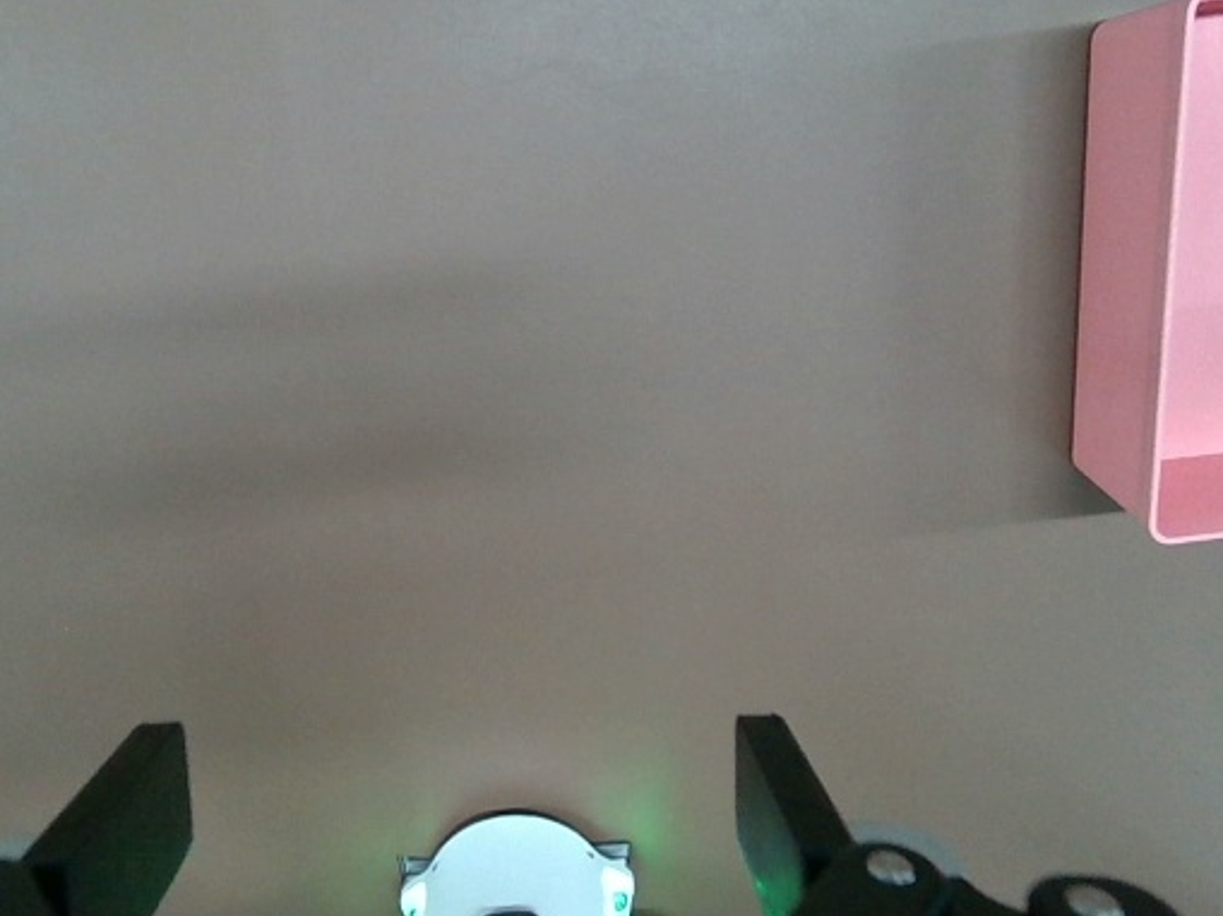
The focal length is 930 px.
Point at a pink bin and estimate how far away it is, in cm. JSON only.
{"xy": [1180, 426], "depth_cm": 64.5}
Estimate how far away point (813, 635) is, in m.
0.70
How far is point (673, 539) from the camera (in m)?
0.67
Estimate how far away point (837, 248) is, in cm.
61.4
